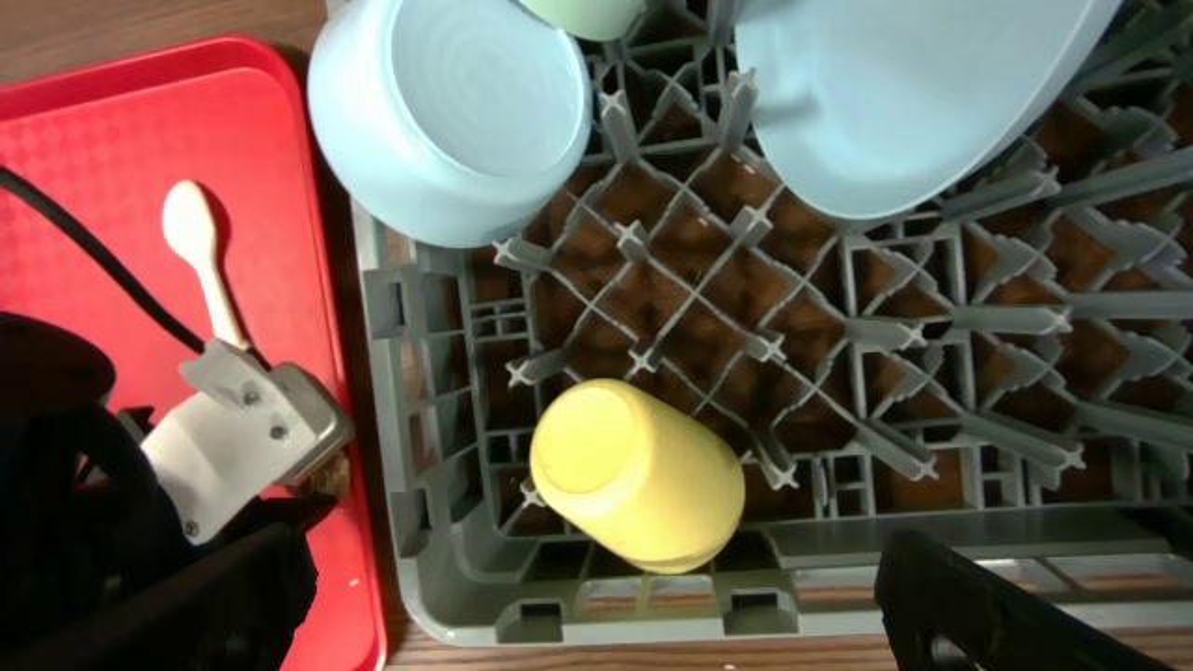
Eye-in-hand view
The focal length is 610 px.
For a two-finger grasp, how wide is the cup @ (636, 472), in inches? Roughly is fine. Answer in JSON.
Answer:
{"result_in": 2}
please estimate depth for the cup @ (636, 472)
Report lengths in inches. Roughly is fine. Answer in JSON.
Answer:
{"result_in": 9}
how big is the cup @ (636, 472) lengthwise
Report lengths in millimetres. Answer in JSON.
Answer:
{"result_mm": 97}
